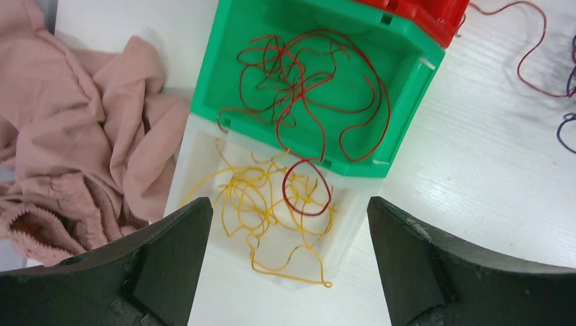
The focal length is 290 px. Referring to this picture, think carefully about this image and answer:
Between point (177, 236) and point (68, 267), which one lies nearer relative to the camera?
point (68, 267)

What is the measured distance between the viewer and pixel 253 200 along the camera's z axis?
336 mm

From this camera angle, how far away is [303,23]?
0.276 meters

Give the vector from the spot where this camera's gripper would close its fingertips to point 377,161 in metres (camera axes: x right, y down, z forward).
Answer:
(0.077, -0.020, 0.110)

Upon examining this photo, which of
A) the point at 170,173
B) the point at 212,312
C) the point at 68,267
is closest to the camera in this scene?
the point at 68,267

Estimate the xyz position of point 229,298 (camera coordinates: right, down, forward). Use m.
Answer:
(-0.082, 0.177, 0.383)

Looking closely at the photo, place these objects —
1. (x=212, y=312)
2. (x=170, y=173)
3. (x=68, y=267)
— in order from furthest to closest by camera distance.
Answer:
(x=212, y=312) → (x=170, y=173) → (x=68, y=267)

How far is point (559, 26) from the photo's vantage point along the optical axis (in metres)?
0.247

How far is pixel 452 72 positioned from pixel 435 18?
2.57 inches

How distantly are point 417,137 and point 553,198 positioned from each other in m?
0.141

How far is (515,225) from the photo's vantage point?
0.958 ft

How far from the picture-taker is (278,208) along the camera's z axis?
0.332 metres

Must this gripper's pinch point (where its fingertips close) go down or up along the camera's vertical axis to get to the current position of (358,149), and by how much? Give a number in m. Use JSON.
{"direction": "up", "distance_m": 0.033}

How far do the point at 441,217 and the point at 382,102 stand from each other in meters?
0.138

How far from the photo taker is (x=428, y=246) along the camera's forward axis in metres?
0.082

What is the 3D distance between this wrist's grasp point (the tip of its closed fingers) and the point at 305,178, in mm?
170

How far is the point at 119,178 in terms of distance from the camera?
0.326 meters

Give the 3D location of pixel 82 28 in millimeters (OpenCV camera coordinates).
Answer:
(-241, -156, 333)

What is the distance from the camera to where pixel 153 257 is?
0.085 m

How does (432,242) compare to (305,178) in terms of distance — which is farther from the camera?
(305,178)

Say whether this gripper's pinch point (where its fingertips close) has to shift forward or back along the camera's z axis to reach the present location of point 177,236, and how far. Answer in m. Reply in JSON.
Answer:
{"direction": "back", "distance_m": 0.047}

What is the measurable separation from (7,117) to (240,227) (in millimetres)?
288

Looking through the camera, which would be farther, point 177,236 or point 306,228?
point 306,228

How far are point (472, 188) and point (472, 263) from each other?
26.6 centimetres

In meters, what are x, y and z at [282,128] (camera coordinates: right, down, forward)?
(-0.010, -0.032, 0.268)

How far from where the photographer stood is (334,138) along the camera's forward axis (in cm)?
29.9

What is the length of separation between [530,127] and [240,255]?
0.296m
